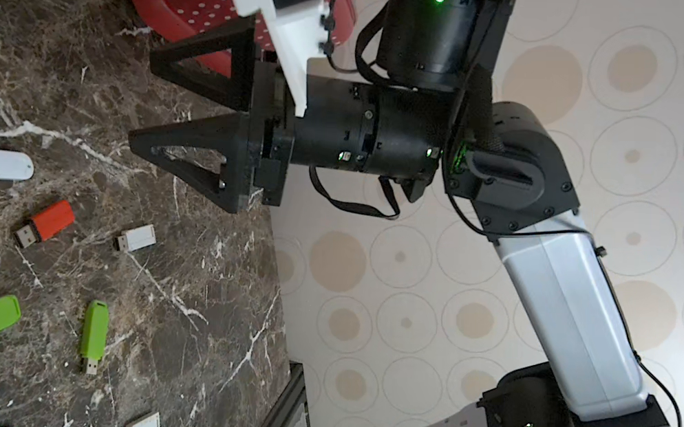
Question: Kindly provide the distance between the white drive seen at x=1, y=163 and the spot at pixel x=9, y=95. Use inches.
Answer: 2.0 inches

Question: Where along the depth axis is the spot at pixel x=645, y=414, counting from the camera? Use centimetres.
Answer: 38.9 centimetres

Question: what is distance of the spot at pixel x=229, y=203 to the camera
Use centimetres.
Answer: 30.1 centimetres

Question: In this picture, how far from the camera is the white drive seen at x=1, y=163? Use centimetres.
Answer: 27.9 centimetres

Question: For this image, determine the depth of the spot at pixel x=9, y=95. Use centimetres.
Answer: 30.1 centimetres

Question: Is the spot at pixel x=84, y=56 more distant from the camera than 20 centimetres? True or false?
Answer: true

